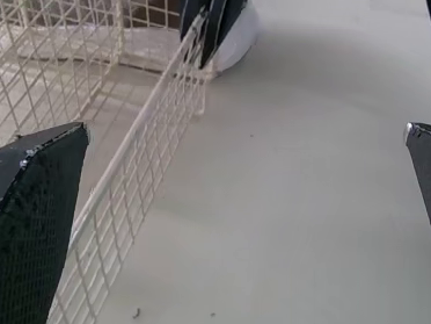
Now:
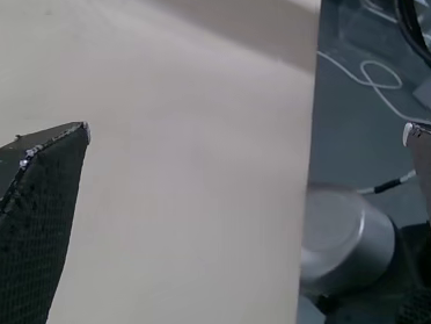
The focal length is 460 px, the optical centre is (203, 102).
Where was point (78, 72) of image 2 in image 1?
[292, 170]
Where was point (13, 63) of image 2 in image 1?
[250, 173]
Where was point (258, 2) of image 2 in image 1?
[394, 81]
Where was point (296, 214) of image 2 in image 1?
out of view
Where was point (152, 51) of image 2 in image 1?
[333, 142]
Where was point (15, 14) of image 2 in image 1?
[237, 137]
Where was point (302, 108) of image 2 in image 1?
out of view
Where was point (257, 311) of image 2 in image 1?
out of view
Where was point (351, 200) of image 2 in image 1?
out of view
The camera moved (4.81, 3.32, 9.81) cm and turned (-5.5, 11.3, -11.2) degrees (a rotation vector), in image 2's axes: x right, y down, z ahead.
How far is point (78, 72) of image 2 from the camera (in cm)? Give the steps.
Match in image 1: (292, 170)
Lens distortion: small
With the camera's turn undone = (292, 170) rotated by (5.5, -11.3, 11.2) degrees = (190, 132)
Shift in x = 190 - 78 = 112 px
Pixels from centre = 190 - 203 = -13 px
Depth = (focal length · move right - pixels from centre · move ahead) / shift = (460 · 4.81 - (-13) · 9.81) / 112 = (2212.6 - (-127.53)) / 112 = 2340.13 / 112 = 20.9 cm
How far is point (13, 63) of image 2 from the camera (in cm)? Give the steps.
Match in image 1: (250, 173)
Lens distortion: small
With the camera's turn undone = (250, 173) rotated by (5.5, -11.3, 11.2) degrees = (149, 127)
Shift in x = 149 - 13 = 136 px
Pixels from centre = 149 - 203 = -54 px
Depth = (focal length · move right - pixels from centre · move ahead) / shift = (460 · 4.81 - (-54) · 9.81) / 136 = (2212.6 - (-529.74)) / 136 = 2742.34 / 136 = 20.2 cm
